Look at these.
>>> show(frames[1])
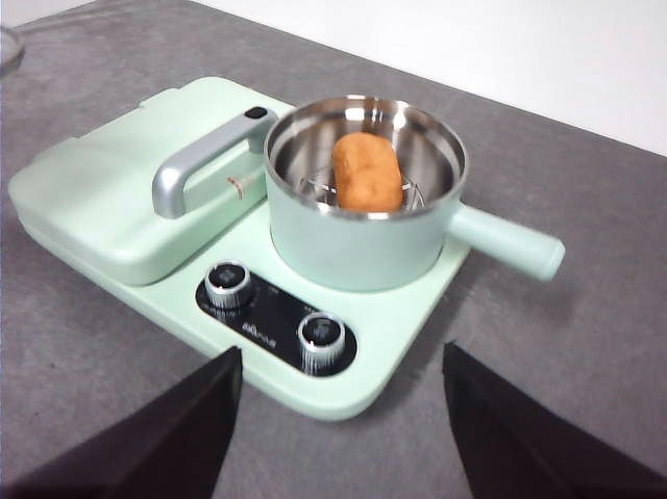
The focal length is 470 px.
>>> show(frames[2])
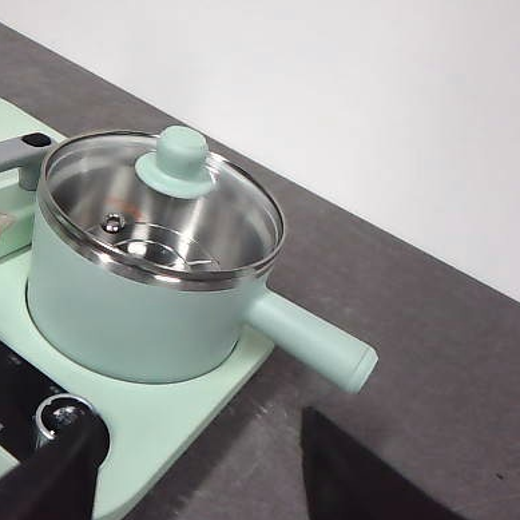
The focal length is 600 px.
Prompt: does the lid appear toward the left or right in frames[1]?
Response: Left.

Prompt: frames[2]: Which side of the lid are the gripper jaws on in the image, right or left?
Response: Right.

